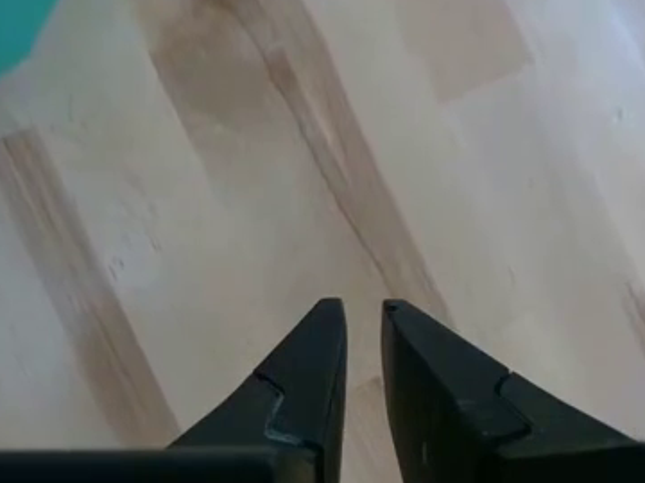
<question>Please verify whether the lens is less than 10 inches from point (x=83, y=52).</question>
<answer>Yes.</answer>
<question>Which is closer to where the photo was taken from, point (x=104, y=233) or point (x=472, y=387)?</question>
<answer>Pretty sure it's point (x=472, y=387).</answer>
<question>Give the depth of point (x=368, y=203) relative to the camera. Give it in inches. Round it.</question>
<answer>Somewhere near 8 inches.</answer>
